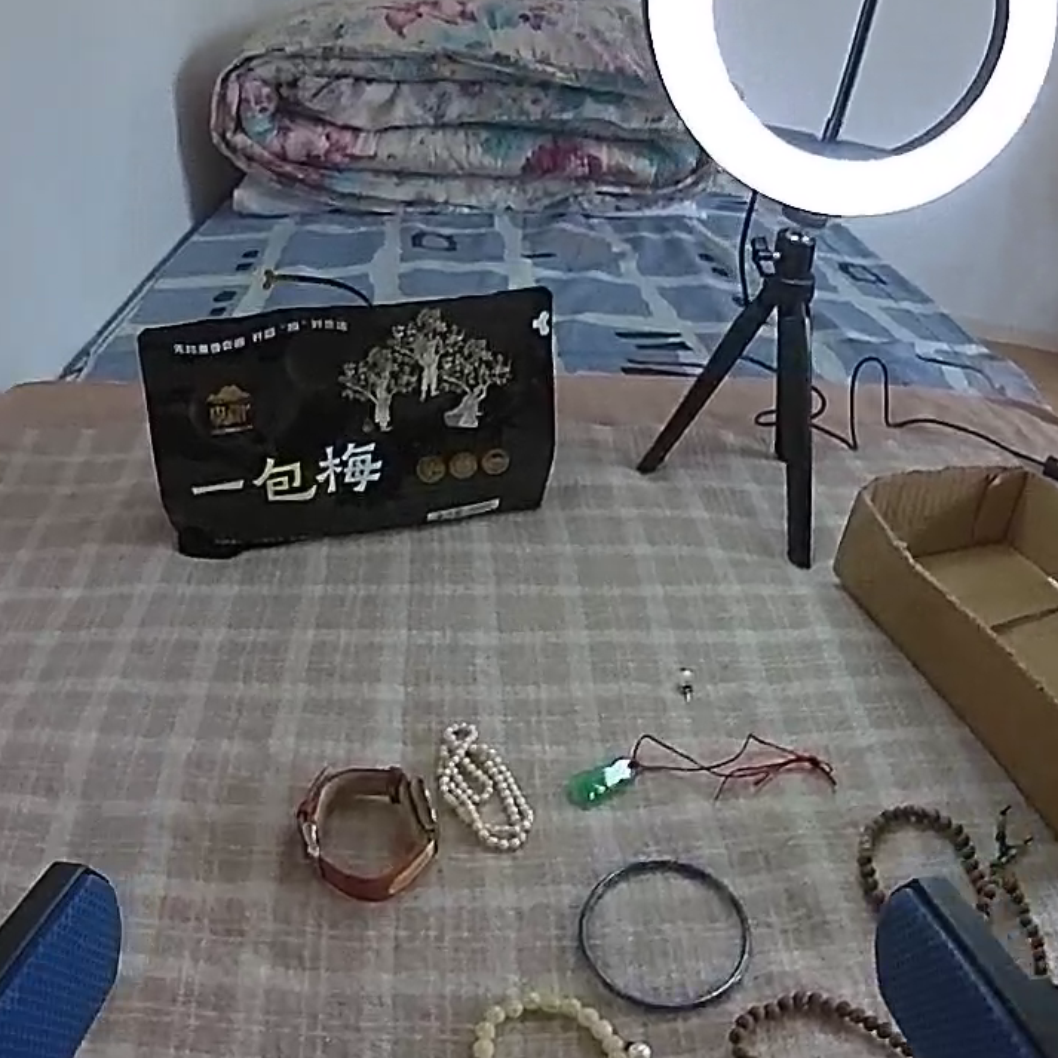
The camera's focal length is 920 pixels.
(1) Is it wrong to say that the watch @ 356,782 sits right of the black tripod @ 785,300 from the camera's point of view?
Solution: yes
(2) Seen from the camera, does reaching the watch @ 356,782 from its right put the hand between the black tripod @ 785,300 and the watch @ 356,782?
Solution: yes
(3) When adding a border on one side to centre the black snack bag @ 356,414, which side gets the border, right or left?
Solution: left
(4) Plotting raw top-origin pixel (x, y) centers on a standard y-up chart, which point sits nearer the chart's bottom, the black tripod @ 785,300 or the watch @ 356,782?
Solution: the black tripod
